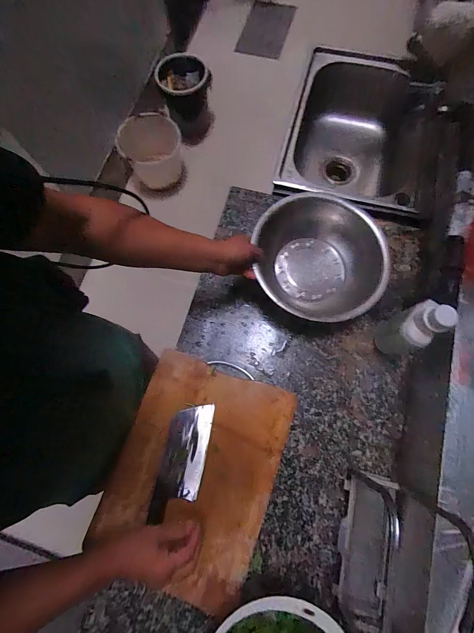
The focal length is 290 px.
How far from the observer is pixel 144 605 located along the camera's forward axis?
19.93 inches

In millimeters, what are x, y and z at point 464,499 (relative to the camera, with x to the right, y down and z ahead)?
(339, 272, 424)

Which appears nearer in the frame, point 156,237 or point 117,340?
point 156,237

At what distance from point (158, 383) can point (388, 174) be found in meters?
1.000

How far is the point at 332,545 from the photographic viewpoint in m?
0.516

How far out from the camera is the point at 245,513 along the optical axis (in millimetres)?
510

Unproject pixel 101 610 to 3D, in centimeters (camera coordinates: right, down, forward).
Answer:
(-23.9, 51.8, 50.3)

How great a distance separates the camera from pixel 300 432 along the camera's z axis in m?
0.570

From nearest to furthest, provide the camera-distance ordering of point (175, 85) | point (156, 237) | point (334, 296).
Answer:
point (156, 237) < point (334, 296) < point (175, 85)

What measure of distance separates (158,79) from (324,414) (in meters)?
1.696

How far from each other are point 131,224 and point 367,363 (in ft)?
1.712

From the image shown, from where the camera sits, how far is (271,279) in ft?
1.994

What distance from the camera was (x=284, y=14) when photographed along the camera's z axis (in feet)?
5.514

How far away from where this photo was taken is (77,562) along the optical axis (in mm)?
378

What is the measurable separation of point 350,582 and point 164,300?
2.202ft

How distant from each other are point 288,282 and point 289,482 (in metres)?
0.406

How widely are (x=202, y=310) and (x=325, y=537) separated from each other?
495mm

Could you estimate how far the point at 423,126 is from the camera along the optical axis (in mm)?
827

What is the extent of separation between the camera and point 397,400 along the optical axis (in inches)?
22.76

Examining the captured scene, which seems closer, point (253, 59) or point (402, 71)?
point (402, 71)

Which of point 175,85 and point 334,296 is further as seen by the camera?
point 175,85

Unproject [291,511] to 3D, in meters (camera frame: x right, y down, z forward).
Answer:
(0.103, 0.367, 0.538)

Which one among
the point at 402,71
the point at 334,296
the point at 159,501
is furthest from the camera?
the point at 402,71
